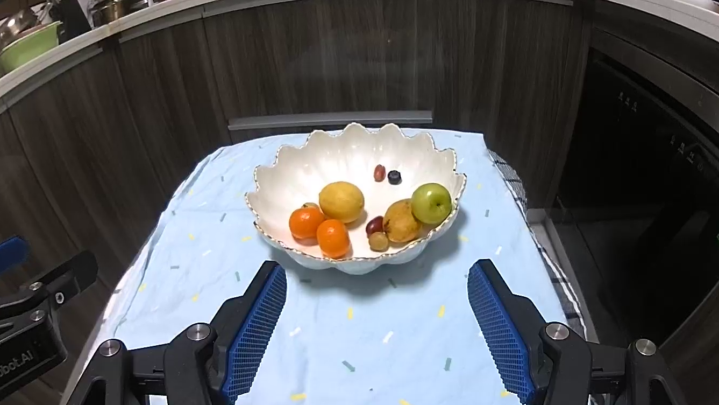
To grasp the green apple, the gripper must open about 2 inches.
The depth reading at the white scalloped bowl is 21 inches.
